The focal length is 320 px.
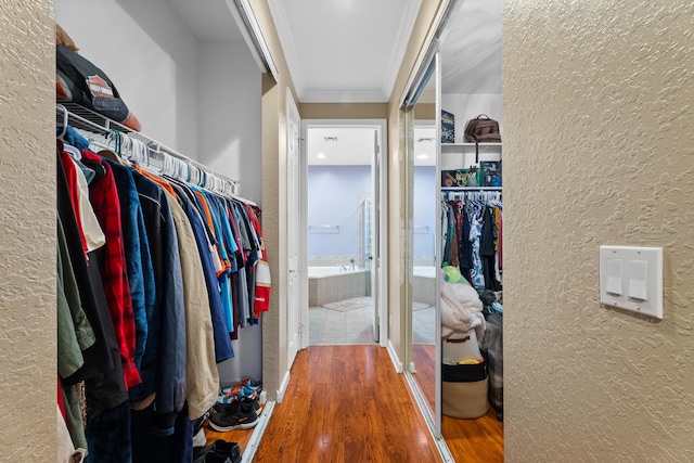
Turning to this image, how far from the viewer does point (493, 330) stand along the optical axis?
227cm

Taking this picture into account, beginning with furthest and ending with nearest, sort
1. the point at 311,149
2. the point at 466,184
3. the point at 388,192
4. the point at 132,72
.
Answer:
the point at 311,149 → the point at 388,192 → the point at 466,184 → the point at 132,72

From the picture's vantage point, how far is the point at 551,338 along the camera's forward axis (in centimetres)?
77

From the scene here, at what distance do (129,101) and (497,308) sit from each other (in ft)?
8.82

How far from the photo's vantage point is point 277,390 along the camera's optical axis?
226cm

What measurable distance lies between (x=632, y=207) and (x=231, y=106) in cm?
245

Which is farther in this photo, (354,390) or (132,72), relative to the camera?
(354,390)

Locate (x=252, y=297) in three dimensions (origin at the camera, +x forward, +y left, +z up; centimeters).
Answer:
(202, 60, -42)

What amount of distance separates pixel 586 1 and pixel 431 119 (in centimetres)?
152

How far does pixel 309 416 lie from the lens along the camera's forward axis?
212cm

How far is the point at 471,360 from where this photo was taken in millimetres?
2129

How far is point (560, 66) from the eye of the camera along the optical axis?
714 mm

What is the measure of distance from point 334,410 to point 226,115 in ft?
7.38

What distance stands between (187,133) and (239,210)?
82 centimetres

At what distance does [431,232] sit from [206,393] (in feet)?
5.25

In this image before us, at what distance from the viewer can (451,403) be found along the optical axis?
2.08 metres

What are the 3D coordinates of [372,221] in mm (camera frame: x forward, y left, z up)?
(3523, -280, 107)

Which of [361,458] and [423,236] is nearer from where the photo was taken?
[361,458]

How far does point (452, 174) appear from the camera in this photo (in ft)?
9.09

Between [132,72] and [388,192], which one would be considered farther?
[388,192]

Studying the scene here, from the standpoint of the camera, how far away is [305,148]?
3260 mm

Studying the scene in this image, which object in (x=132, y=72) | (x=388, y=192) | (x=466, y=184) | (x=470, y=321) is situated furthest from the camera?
(x=388, y=192)

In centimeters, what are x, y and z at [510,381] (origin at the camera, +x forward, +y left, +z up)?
(97, -49, -45)
